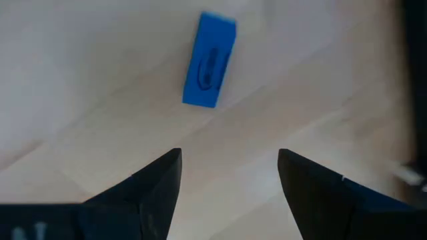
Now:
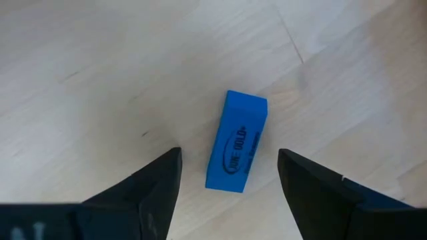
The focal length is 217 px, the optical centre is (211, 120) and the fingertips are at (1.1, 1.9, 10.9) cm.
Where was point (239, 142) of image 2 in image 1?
[211, 61]
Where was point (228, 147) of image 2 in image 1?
[202, 67]
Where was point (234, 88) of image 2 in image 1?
[208, 10]
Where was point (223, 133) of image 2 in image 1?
[197, 55]
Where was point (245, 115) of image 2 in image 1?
[217, 38]
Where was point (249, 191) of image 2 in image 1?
[220, 106]
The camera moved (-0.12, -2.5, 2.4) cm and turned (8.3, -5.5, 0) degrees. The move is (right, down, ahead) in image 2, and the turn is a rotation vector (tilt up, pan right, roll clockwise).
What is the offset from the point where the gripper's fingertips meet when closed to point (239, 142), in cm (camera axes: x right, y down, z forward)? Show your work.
Match in image 1: (211, 61)
Lens distortion: small
Without the rotation = (211, 61) rotated by (-8.3, 5.5, 0) degrees = (232, 94)
Disparity in y = 94 - 142 = -48 px
Pixels from centre = 94 - 120 = -26 px
Depth = (focal length * move down - pixels from centre * move ahead) / disparity = (217 * (-2.5) - (-26) * 2.4) / (-48) = (-542.5 - (-62.4)) / (-48) = -480.1 / (-48) = 10.0 cm
Right of the camera = (x - centre x) * depth / focal length = (239 - 211) * 10.0 / 217 = 1.3 cm
Down from the camera = (y - centre y) * depth / focal length = (142 - 120) * 10.0 / 217 = 1.0 cm
From the fingertips = (right, down, depth) - fingertips = (1.3, 1.0, 10.0) - (1.1, 1.9, 10.9) = (0.2, -0.9, -0.9) cm
Between the fingers? maybe
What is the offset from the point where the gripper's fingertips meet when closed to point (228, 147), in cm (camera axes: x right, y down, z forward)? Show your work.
Match in image 1: (202, 67)
Lens distortion: small
Without the rotation = (202, 67) rotated by (-8.3, 5.5, 0) degrees = (223, 99)
Disparity in y = 99 - 147 = -48 px
Pixels from centre = 99 - 120 = -21 px
Depth = (focal length * move down - pixels from centre * move ahead) / disparity = (217 * (-2.5) - (-21) * 2.4) / (-48) = (-542.5 - (-50.4)) / (-48) = -492.1 / (-48) = 10.3 cm
Right of the camera = (x - centre x) * depth / focal length = (228 - 211) * 10.3 / 217 = 0.8 cm
Down from the camera = (y - centre y) * depth / focal length = (147 - 120) * 10.3 / 217 = 1.3 cm
From the fingertips = (right, down, depth) - fingertips = (0.8, 1.3, 10.3) - (1.1, 1.9, 10.9) = (-0.3, -0.6, -0.6) cm
Between the fingers? yes
